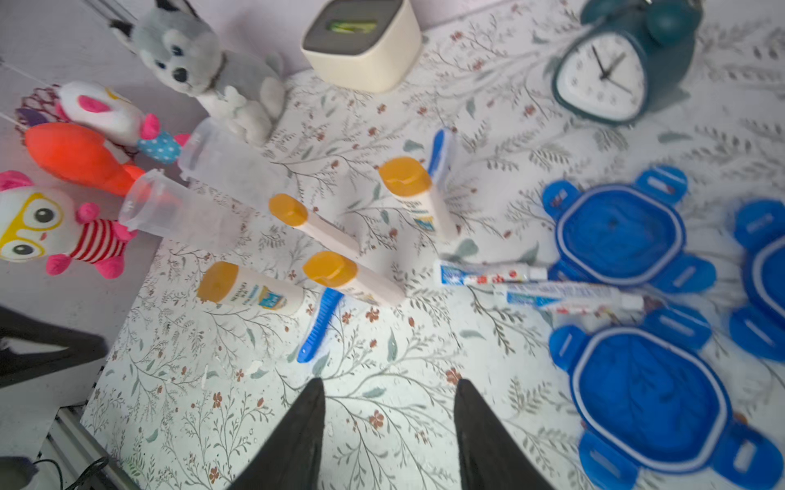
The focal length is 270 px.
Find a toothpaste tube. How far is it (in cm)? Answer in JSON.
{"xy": [573, 298], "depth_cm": 22.2}
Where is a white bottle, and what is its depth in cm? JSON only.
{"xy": [328, 268], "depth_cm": 21.0}
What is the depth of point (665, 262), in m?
0.211
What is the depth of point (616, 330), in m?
0.208
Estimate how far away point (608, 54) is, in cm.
23.1
